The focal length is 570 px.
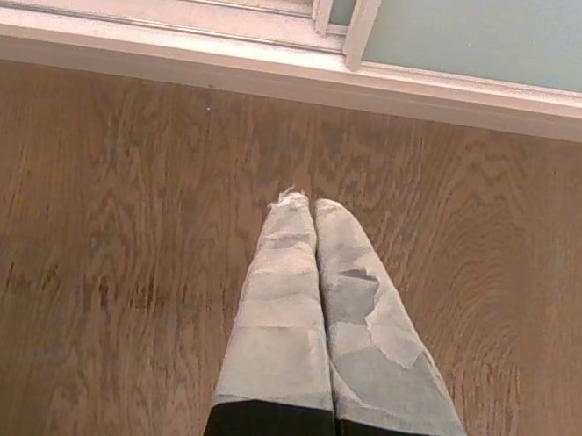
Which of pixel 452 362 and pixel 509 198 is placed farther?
pixel 509 198

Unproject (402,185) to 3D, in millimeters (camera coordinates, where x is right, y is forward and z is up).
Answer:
(134, 700, 39)

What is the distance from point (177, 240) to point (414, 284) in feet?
0.924

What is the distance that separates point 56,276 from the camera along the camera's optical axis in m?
0.636

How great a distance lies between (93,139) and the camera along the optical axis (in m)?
0.683

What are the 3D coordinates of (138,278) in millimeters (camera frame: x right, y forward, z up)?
(-177, 643, -70)

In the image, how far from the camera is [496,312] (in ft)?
2.190

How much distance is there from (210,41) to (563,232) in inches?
18.82

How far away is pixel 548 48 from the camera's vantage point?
1.935ft

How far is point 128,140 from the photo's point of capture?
27.03 inches

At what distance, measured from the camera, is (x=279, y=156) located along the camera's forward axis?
697 millimetres

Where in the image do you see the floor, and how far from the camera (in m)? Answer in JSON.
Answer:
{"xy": [44, 295], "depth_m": 0.629}

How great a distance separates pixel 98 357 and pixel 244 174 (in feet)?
0.892

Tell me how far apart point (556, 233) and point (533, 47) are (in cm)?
23.3

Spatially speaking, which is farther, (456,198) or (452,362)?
(456,198)

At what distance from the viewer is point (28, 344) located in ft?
2.012

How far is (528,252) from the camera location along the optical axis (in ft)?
2.267

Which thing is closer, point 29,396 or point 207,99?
point 29,396
